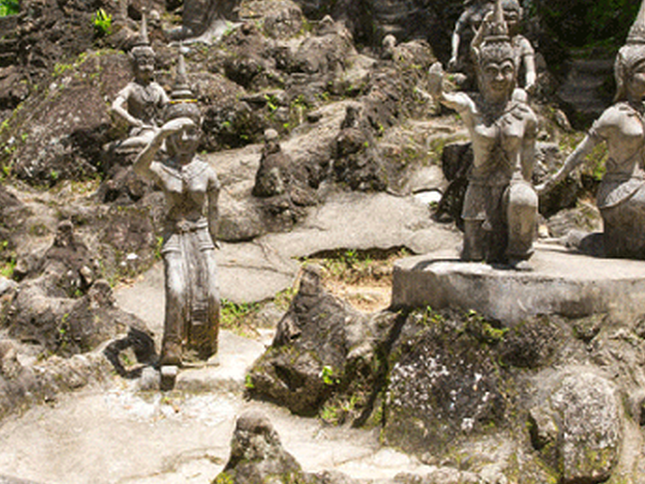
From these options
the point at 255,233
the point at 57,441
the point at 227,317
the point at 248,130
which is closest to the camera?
the point at 57,441

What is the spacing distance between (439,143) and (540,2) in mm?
5134

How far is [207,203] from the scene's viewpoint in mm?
7780

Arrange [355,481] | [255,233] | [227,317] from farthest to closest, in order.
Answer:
[255,233], [227,317], [355,481]

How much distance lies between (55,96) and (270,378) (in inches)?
325

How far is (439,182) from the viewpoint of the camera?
12.6 m

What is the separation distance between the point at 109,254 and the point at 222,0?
6479 millimetres

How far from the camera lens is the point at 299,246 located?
36.6ft

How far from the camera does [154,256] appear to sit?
35.4ft

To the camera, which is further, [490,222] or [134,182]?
[134,182]

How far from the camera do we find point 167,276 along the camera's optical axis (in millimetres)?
7645

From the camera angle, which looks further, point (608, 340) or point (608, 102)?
point (608, 102)

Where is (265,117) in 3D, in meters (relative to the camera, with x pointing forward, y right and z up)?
(13.89, -0.85, 1.86)

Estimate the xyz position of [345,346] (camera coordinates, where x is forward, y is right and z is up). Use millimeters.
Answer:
(7141, 163, -771)

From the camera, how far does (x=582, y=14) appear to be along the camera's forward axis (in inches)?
670

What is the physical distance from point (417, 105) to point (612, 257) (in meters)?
7.62

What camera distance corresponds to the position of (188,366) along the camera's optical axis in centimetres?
775

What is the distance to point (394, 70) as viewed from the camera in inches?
578

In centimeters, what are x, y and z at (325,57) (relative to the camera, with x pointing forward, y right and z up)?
(1480, 4, 292)

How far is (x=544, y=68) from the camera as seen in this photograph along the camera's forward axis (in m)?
14.6

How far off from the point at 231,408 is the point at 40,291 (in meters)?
2.50

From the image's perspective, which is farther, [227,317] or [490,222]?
[227,317]

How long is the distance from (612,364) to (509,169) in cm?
145
